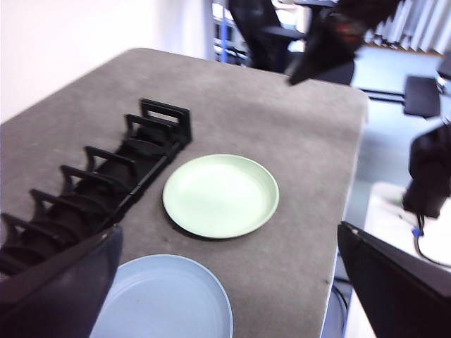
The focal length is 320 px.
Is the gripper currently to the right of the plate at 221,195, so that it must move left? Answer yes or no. yes
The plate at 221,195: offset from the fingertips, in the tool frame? left: 0.7 inches, down: 6.9 inches, forward: 16.2 inches
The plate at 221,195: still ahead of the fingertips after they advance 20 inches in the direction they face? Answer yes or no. no
